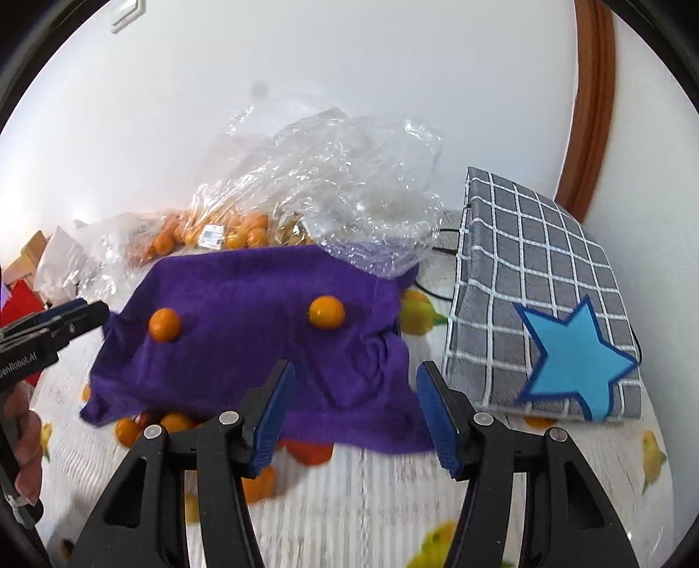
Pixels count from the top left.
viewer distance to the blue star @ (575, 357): 19.2 centimetres
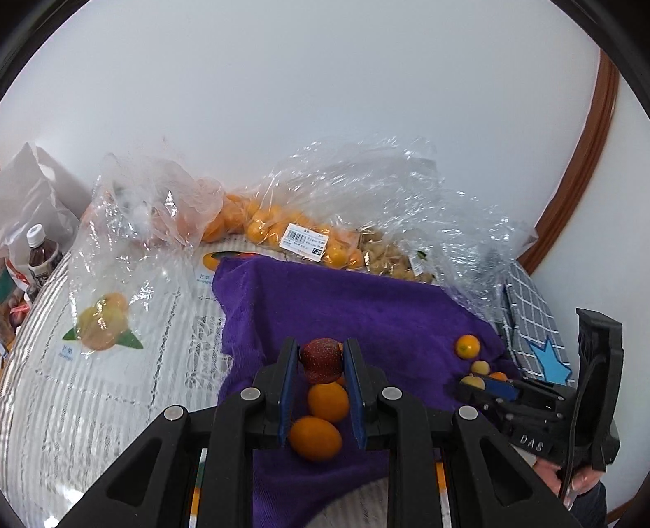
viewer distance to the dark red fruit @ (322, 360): 11.4 centimetres
